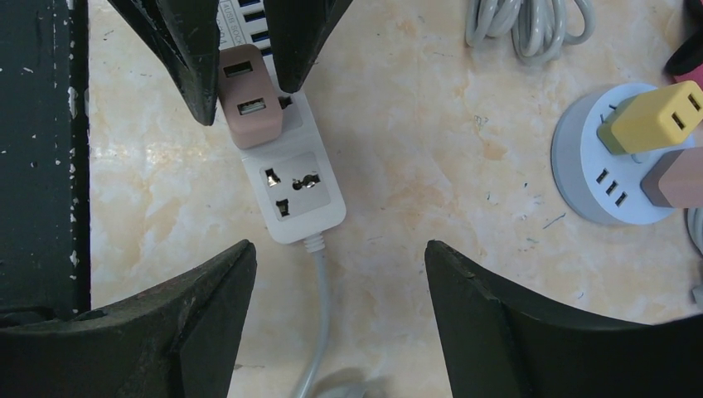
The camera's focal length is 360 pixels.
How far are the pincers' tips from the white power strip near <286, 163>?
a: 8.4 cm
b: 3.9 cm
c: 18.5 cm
a: 8.4 cm
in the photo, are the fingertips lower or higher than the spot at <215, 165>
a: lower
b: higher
a: lower
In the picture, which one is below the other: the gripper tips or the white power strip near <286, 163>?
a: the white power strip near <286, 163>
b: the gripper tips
b: the gripper tips
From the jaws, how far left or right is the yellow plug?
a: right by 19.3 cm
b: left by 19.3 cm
a: right by 19.3 cm
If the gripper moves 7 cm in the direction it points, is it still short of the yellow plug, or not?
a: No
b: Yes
b: Yes
